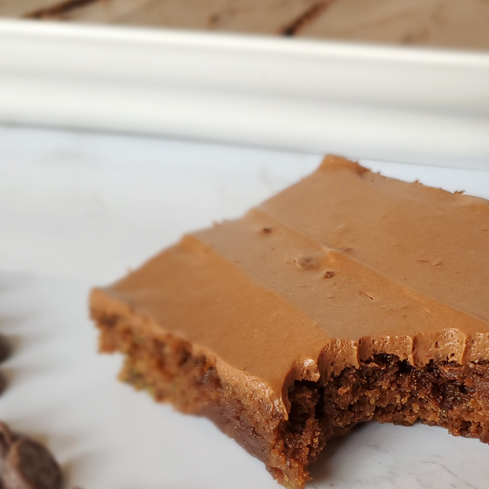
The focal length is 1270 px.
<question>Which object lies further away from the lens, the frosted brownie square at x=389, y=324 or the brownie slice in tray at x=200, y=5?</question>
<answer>The brownie slice in tray.</answer>
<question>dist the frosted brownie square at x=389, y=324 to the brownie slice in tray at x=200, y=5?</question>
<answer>13.7 cm.</answer>
